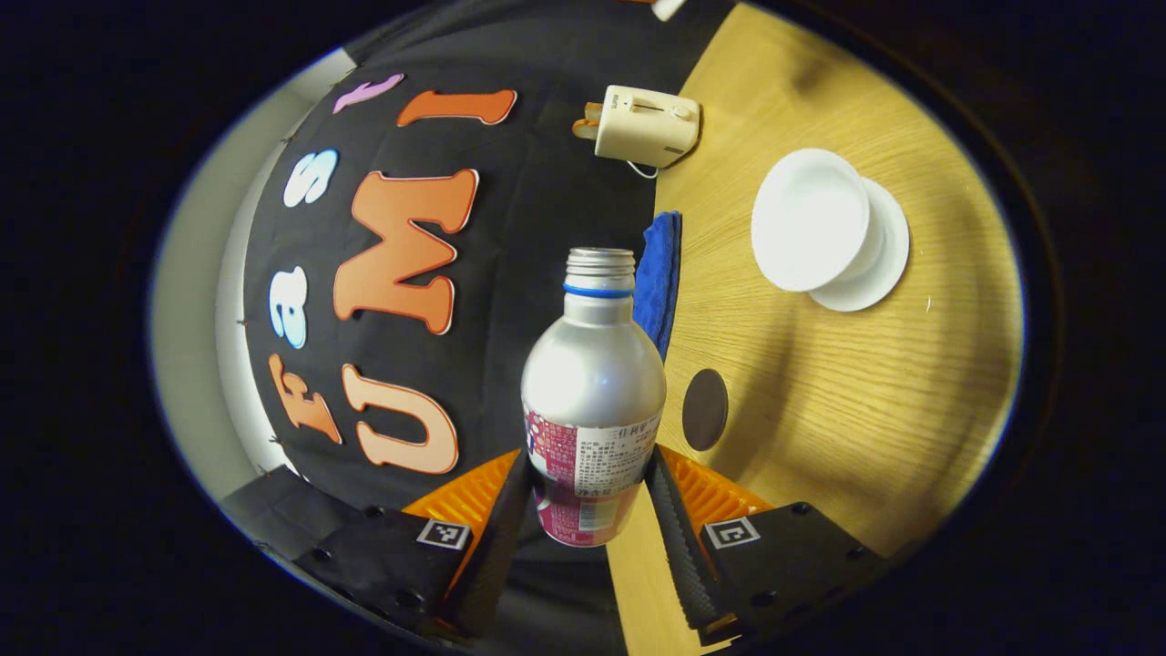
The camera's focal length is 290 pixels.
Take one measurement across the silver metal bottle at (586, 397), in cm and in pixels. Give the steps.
Physical size: about 5.5 cm
Endpoints: (521, 397), (665, 397)
Apparent size = 665 - 521 = 144 px
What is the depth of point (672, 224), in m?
0.407
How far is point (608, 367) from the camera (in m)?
0.097
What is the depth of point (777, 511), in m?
0.061
